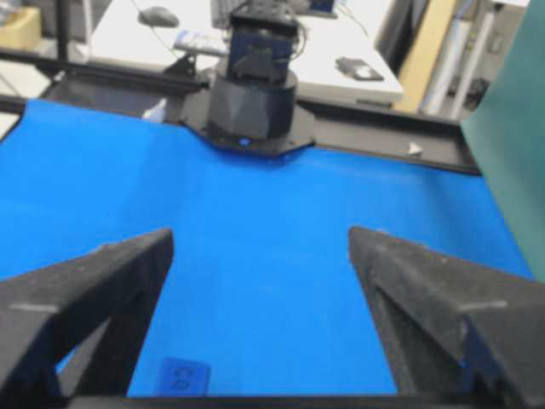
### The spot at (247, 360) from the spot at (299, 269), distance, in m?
0.142 metres.

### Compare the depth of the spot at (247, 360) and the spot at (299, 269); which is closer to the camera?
The spot at (247, 360).

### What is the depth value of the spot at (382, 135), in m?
0.908 metres.

